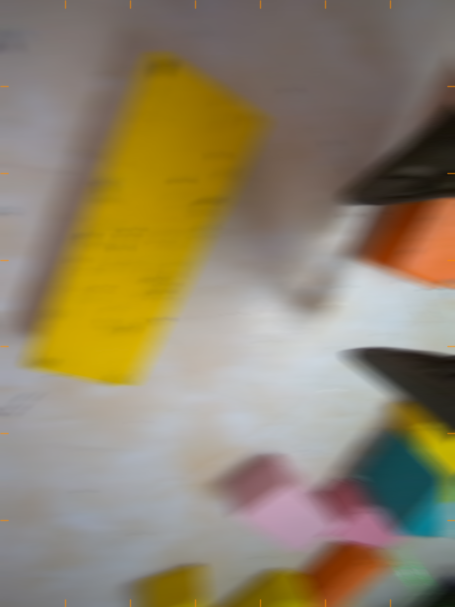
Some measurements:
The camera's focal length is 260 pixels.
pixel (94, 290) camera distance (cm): 7.4
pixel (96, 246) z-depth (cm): 6.9
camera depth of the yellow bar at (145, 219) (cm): 6.9
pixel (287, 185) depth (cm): 8.8
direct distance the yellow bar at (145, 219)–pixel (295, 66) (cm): 6.5
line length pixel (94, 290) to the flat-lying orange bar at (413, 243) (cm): 10.3
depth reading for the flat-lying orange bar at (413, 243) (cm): 9.2
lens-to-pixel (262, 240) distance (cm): 9.3
